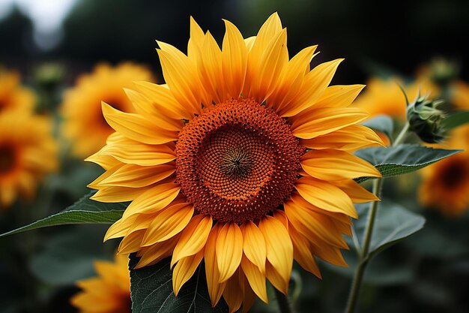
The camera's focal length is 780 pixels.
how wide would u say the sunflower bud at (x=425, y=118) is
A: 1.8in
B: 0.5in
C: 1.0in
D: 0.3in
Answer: C: 1.0in
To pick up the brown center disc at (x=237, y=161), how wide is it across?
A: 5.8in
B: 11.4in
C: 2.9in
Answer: C: 2.9in
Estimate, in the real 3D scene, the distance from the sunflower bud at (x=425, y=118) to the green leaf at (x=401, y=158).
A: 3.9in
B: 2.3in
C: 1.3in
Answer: C: 1.3in
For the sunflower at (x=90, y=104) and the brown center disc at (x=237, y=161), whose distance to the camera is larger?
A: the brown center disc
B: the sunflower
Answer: B: the sunflower
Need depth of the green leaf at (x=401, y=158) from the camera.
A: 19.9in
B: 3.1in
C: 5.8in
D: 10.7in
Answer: A: 19.9in
